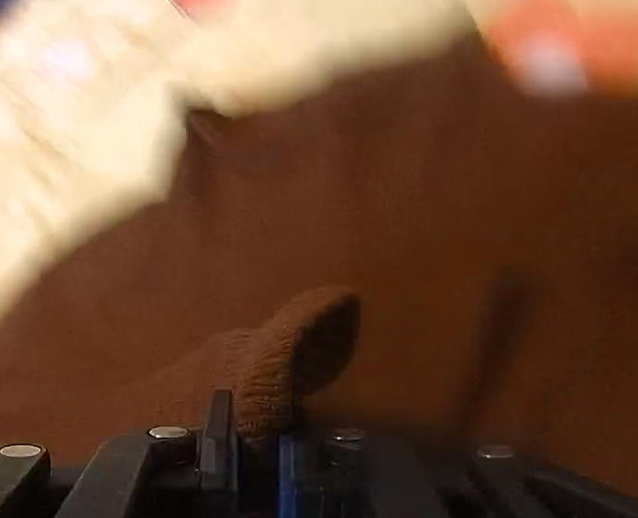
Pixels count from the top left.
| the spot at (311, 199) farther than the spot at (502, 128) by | 1.6 inches. |
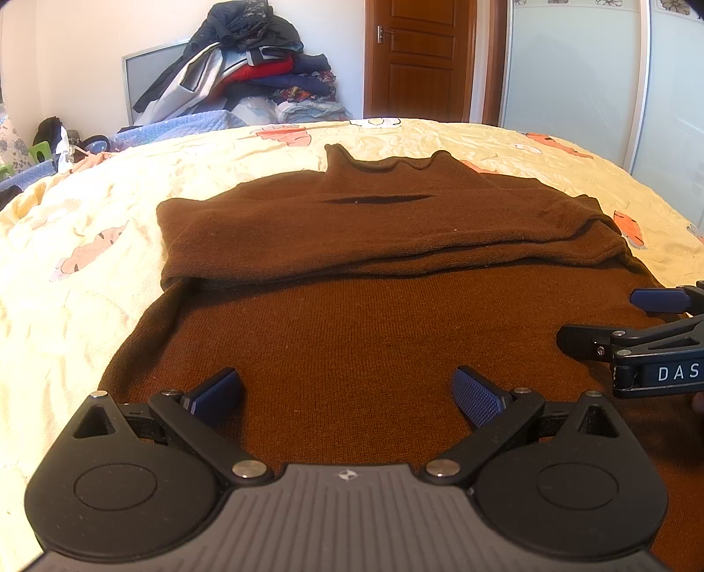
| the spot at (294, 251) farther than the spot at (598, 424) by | 5.2 inches. |
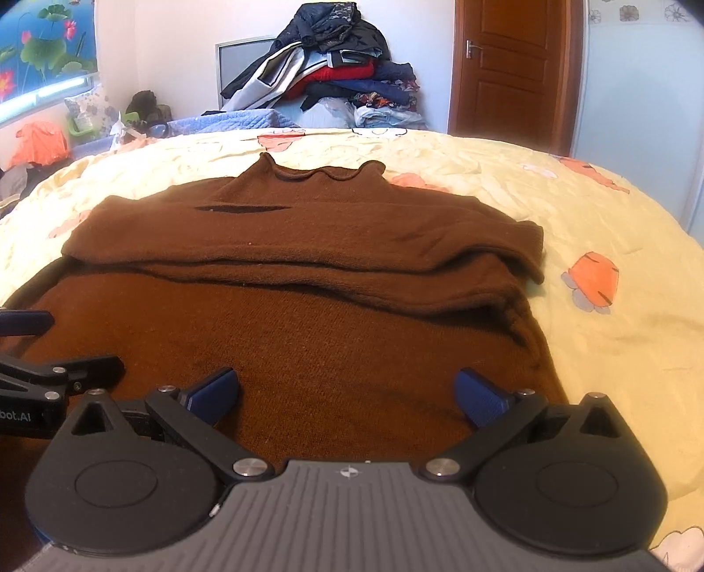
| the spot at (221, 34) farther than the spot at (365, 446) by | 65.6 inches. |
